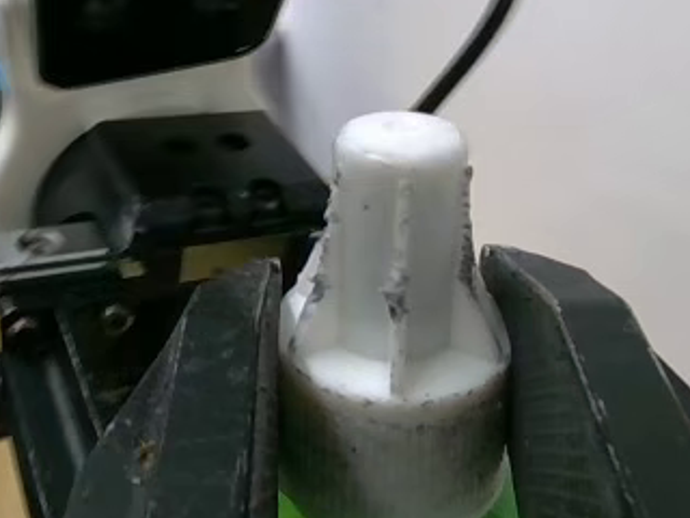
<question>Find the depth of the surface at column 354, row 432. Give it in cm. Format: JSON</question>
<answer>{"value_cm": 8.4}</answer>
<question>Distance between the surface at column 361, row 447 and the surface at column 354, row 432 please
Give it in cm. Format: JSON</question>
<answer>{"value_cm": 0.2}</answer>
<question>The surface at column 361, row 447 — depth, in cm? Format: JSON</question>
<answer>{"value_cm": 8.5}</answer>
